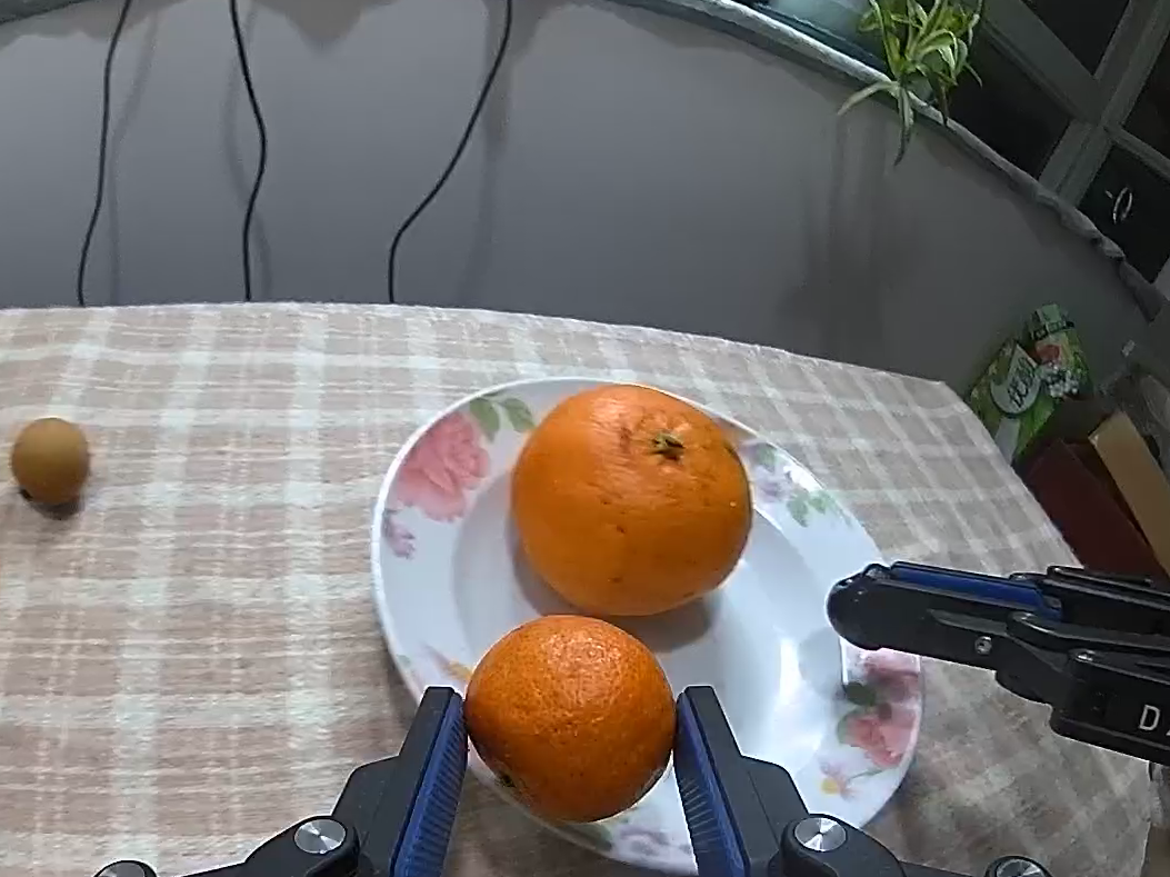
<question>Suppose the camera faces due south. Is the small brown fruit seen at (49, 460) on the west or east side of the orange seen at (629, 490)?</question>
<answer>East</answer>
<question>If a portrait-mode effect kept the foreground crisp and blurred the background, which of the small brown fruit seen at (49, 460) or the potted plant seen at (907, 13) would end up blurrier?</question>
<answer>The potted plant</answer>
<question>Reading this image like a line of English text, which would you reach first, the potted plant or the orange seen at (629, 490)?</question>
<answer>The orange</answer>
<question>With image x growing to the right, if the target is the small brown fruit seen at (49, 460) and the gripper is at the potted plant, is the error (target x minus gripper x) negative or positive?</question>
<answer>Negative</answer>
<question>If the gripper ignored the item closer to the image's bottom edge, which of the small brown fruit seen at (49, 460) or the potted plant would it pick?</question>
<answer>The potted plant</answer>
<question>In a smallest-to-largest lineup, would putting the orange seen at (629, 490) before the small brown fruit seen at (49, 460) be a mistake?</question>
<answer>Yes</answer>
